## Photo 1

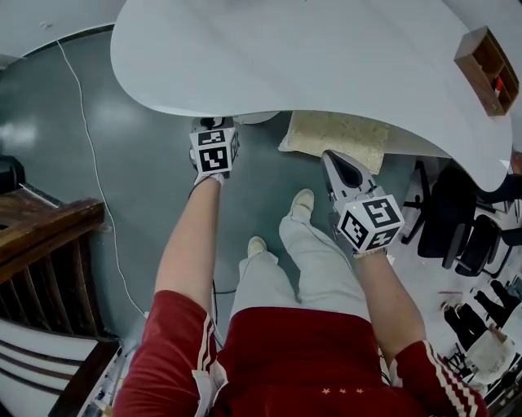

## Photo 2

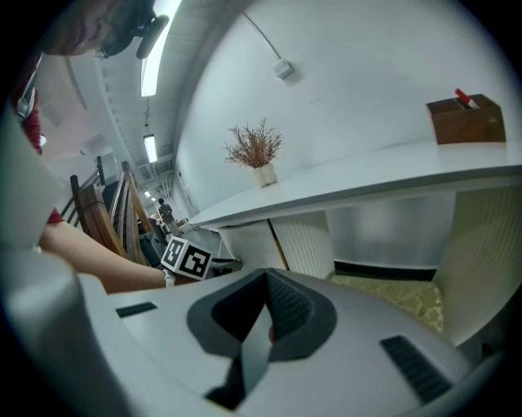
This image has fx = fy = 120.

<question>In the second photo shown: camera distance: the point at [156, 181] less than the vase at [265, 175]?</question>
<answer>No.</answer>
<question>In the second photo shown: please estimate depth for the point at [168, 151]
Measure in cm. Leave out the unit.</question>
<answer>285.4</answer>
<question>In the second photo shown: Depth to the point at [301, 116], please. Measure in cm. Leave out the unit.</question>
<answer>56.7</answer>
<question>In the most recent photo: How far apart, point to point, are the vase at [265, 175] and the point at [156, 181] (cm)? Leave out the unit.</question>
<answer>576.7</answer>
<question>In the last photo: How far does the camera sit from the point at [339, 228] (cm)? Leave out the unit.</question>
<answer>70.4</answer>
